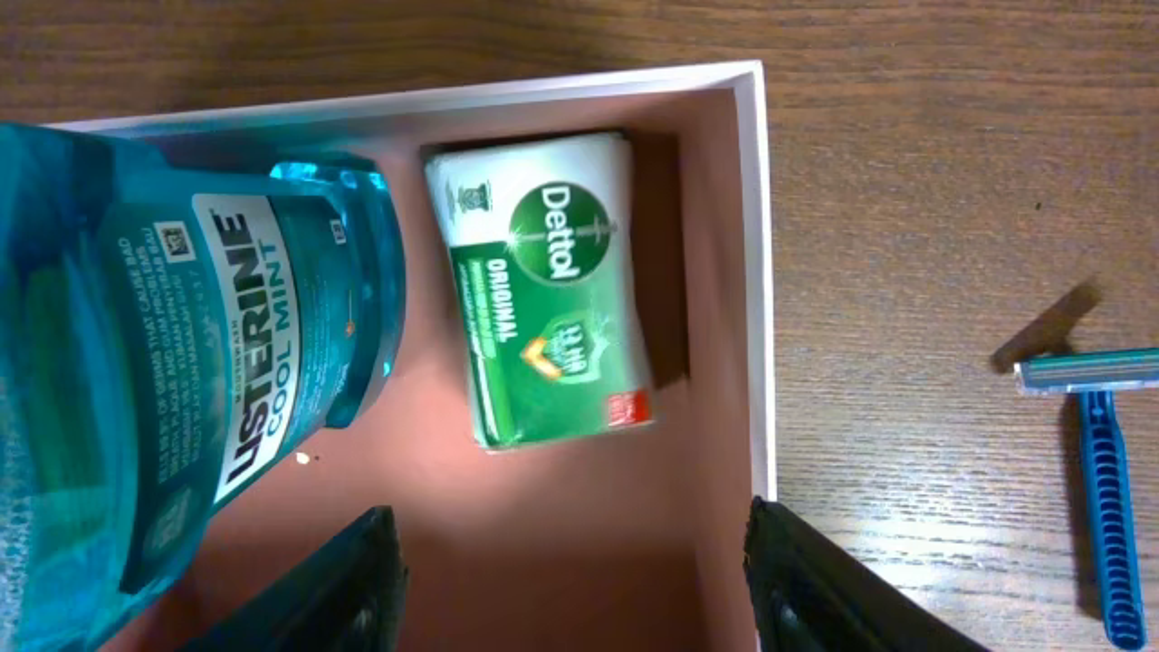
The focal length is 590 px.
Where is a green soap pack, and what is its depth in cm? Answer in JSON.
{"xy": [533, 198], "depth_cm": 15.6}
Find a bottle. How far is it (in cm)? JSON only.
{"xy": [203, 287], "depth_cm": 9.2}
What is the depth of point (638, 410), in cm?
17.5
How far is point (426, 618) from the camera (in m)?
0.220
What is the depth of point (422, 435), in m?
0.207
